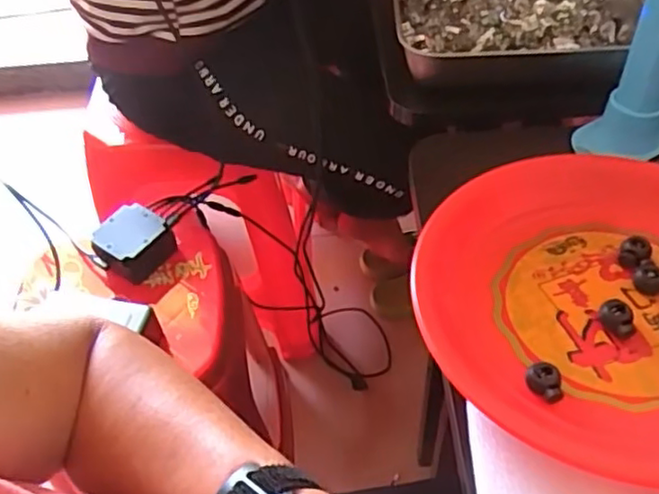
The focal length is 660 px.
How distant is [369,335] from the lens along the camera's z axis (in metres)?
1.221

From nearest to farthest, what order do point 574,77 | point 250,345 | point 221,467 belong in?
point 221,467 → point 574,77 → point 250,345

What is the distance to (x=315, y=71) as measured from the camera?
0.821 metres

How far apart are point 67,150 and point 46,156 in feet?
0.197

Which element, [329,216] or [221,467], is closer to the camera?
[221,467]

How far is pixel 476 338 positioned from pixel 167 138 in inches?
24.80

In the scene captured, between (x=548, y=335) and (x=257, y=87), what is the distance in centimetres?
54.4

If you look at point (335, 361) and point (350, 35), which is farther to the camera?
point (335, 361)

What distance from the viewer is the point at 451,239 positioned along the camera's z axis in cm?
40.6

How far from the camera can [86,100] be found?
1.744m

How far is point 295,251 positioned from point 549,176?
64.7cm

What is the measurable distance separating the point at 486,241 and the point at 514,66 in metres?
0.165

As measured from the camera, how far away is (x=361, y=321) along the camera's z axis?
1234 mm

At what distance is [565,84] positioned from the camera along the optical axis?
51.4 cm

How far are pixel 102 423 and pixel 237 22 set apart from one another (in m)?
0.584

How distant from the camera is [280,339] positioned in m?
1.167

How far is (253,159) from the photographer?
859mm

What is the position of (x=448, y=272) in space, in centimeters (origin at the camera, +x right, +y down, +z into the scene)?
(7.0, 1.5, 38.8)

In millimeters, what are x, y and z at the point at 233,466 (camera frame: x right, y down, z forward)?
(-45, 103, 304)

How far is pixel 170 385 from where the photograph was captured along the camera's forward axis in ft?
1.164

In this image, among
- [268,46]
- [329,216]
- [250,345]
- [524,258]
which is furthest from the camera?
[329,216]

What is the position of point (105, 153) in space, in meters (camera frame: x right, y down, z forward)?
(-0.314, -0.131, 0.933)

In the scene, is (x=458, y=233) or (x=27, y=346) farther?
(x=458, y=233)
